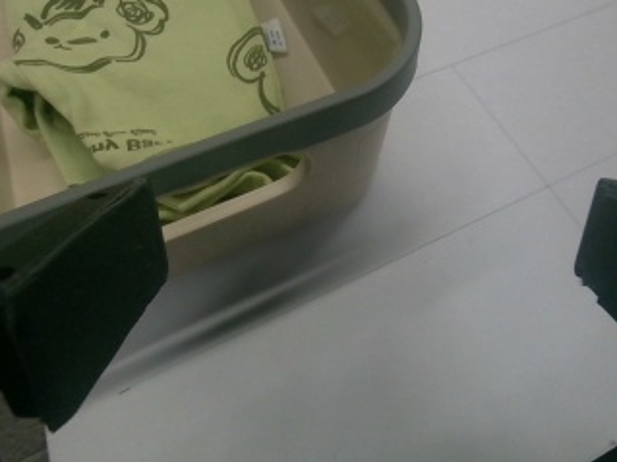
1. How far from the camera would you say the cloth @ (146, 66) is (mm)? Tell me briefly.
Looks like 207 mm.
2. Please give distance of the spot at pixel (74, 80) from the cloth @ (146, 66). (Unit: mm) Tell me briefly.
Straight line: 31 mm.
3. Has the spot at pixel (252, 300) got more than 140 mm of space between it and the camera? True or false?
True.
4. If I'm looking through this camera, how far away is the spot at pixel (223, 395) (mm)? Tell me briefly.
I'd estimate 172 mm.
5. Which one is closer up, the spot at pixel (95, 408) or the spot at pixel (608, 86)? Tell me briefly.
The spot at pixel (95, 408) sits closer.
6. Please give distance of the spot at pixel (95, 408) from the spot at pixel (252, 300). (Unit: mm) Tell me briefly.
74 mm or so.
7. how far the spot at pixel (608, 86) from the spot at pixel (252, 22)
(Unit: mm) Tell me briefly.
Best guess: 202 mm.
